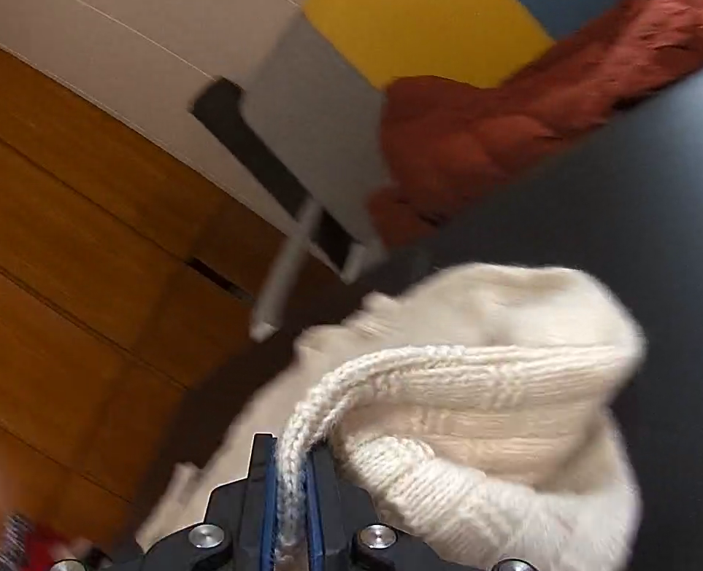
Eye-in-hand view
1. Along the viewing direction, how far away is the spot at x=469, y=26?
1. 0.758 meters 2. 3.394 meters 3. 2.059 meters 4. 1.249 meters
1.
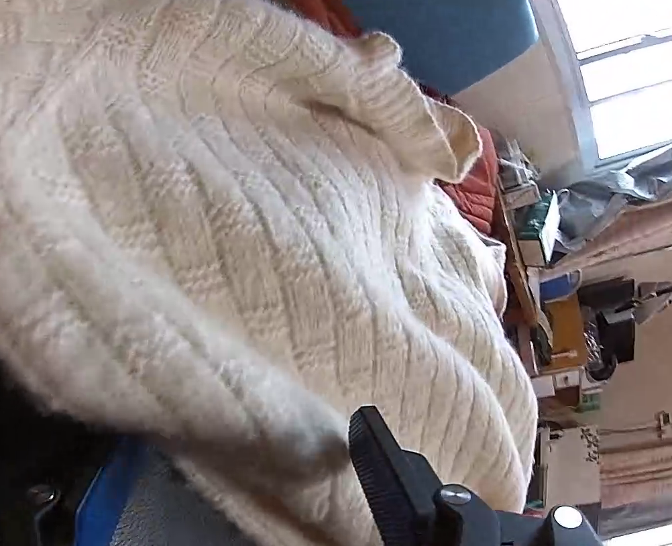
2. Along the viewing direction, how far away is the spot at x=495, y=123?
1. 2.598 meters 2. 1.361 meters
2.
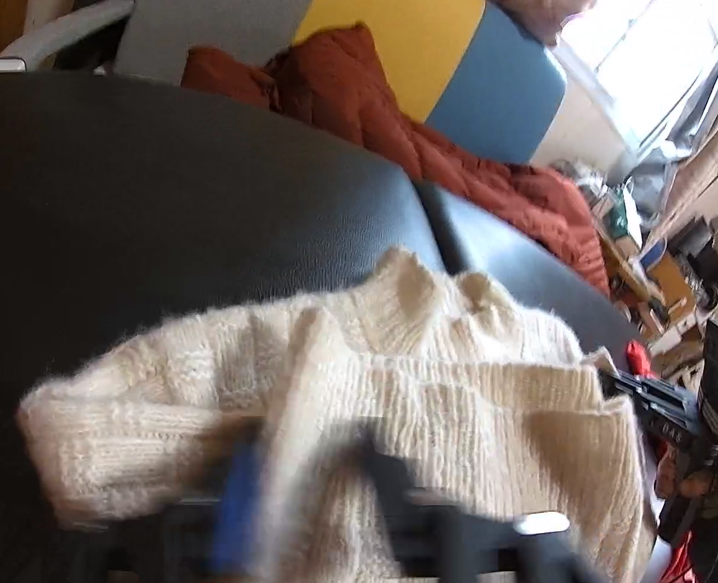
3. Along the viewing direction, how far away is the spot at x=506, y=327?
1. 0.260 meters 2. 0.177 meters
1.
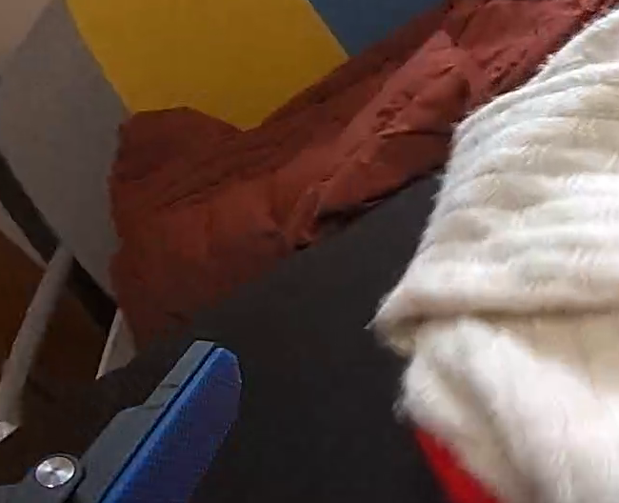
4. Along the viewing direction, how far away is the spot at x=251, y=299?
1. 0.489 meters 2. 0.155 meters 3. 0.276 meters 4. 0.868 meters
1.
